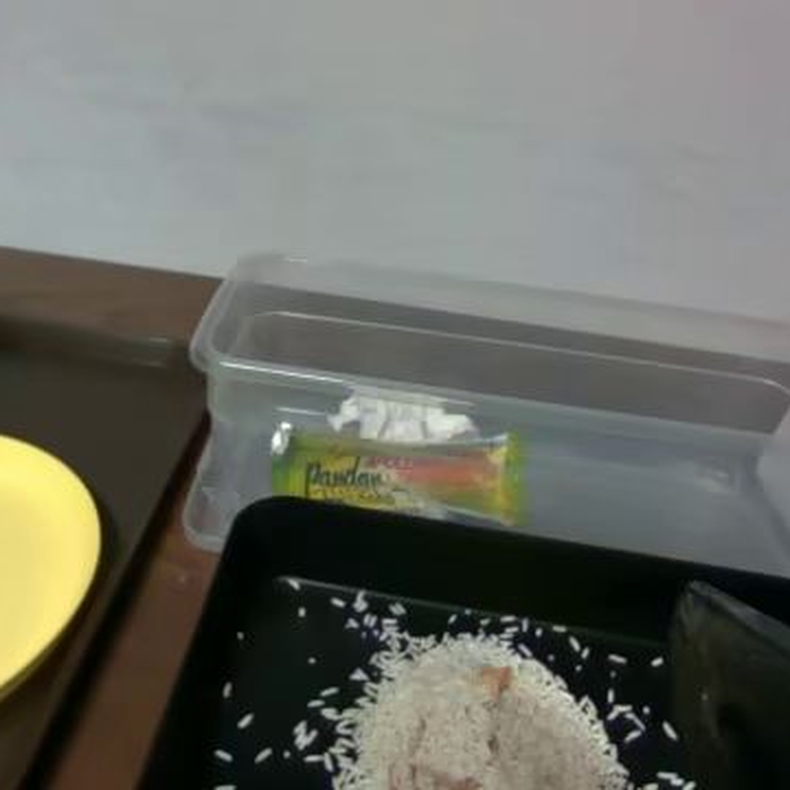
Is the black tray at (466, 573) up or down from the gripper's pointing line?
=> Shift down.
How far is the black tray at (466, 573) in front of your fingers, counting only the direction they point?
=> Roughly 0.175 m ahead of the tips.
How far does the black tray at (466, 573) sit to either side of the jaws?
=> For the black tray at (466, 573): 0.070 m right.
